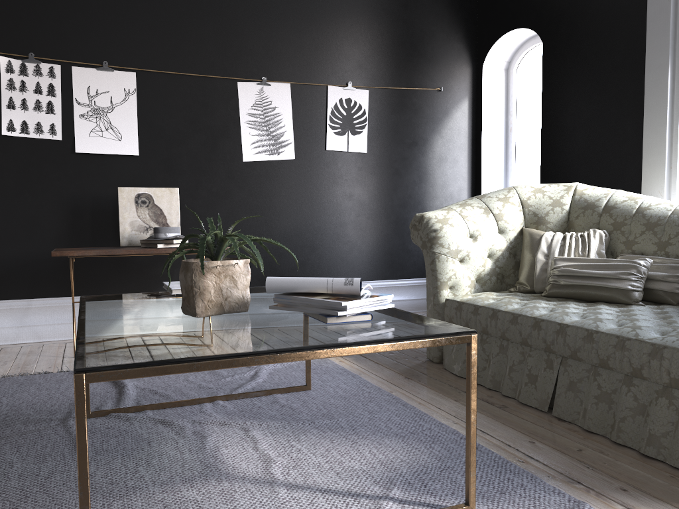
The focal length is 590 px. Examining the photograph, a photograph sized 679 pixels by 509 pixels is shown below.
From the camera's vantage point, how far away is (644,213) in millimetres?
3408

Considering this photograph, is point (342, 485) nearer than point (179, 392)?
Yes

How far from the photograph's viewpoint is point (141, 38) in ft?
15.1

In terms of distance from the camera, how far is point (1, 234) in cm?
432

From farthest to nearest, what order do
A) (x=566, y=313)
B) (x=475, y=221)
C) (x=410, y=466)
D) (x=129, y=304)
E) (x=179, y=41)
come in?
(x=179, y=41), (x=475, y=221), (x=566, y=313), (x=129, y=304), (x=410, y=466)

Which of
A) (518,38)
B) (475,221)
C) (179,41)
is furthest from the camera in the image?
(518,38)

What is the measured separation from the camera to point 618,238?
349cm

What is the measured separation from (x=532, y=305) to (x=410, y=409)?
0.86 meters

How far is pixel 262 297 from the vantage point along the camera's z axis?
100 inches

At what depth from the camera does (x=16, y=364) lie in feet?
12.3

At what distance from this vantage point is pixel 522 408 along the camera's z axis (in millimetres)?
2781

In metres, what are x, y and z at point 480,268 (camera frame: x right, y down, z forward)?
(0.89, 0.01, 3.71)

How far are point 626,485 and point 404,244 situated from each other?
12.5ft

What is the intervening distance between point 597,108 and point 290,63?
99.8 inches

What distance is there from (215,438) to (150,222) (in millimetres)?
2448

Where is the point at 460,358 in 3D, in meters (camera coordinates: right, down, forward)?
(0.69, 0.53, 3.37)

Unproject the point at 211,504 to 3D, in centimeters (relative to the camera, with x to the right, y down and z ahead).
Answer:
(-40, 75, 185)

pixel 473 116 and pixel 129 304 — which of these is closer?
pixel 129 304

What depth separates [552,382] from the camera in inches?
107

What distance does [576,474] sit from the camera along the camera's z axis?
2067 millimetres

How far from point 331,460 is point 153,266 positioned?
3.06 metres

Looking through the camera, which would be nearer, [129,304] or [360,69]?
[129,304]

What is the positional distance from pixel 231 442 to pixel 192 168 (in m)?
2.99
